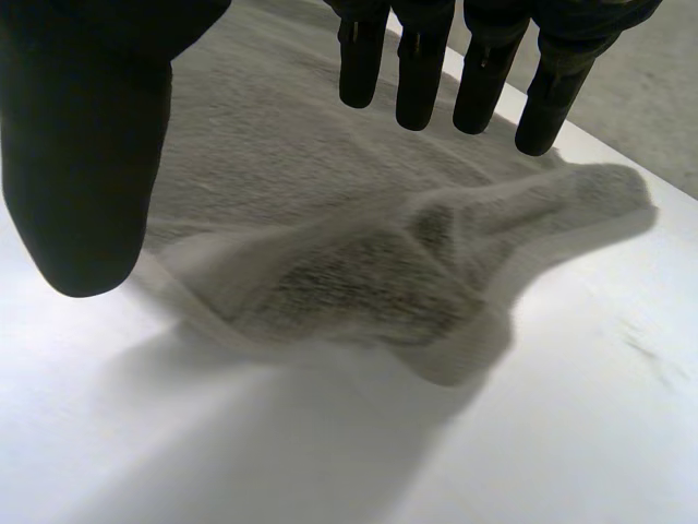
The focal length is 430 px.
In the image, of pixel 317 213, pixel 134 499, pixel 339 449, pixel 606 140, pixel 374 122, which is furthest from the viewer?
pixel 606 140

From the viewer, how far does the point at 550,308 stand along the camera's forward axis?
0.234 metres

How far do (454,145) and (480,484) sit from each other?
256 mm

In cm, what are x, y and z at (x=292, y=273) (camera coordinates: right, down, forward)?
(-2.3, 0.7, 18.8)

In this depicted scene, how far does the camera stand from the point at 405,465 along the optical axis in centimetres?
14.5

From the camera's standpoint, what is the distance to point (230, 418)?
13.7 centimetres

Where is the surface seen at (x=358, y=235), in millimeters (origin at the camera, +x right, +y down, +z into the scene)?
(7, -12, 221)

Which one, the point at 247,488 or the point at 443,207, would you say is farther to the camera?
the point at 443,207

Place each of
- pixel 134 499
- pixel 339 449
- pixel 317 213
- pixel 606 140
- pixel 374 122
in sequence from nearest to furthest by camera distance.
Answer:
1. pixel 134 499
2. pixel 339 449
3. pixel 317 213
4. pixel 374 122
5. pixel 606 140

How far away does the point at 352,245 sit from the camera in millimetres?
214

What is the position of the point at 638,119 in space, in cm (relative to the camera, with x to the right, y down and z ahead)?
(35.0, -16.6, 50.8)

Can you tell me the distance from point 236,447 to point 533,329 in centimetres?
15.7

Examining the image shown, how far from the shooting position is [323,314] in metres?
0.178

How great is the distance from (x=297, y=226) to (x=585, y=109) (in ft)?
1.620

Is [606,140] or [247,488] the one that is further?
[606,140]

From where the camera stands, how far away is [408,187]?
274 millimetres

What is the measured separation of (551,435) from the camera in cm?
17.4

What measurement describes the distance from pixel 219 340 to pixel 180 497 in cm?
5.2

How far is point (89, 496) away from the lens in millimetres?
112

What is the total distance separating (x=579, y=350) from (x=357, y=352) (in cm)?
12.3

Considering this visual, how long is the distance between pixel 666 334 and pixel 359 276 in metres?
0.197

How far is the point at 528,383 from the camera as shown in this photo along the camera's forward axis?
0.621 ft

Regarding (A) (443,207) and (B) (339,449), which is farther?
(A) (443,207)
